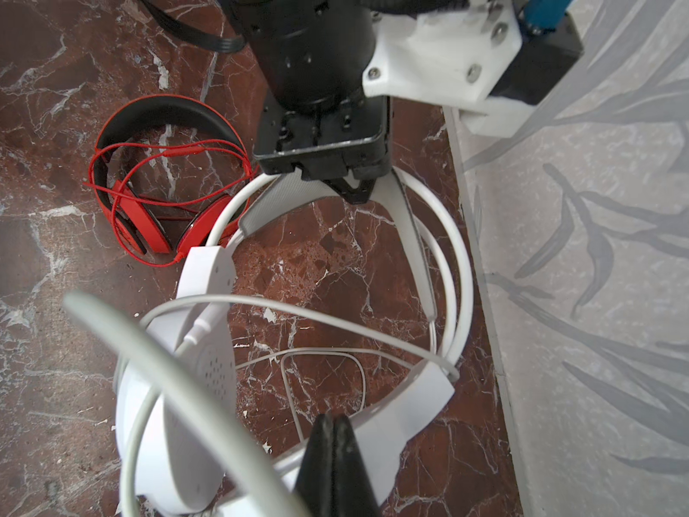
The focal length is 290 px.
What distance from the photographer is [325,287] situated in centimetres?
42.9

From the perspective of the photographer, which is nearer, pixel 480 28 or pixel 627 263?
pixel 480 28

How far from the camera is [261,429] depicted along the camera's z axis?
37.1 centimetres

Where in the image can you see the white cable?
[175,385]

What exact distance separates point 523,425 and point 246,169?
60.4cm

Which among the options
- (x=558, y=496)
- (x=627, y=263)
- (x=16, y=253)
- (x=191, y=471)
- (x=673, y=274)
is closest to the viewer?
(x=191, y=471)

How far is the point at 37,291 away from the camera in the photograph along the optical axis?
30.6cm

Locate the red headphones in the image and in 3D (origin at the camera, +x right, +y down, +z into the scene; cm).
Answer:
(150, 179), at (-25.2, -9.5, 36.3)

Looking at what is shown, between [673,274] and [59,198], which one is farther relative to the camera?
[673,274]

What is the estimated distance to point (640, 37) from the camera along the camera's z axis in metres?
0.35

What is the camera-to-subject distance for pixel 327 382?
0.41m

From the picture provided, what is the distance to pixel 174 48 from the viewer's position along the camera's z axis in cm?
39.6

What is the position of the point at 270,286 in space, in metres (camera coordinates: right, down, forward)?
(-0.105, 0.037, 0.400)

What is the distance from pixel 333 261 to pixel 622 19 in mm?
438

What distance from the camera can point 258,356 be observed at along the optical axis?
0.38 meters

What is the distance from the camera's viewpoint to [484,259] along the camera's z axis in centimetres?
56.6

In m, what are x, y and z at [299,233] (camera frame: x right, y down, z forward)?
(-0.069, -0.034, 0.426)

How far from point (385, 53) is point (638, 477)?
560mm

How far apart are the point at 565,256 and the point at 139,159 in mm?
602
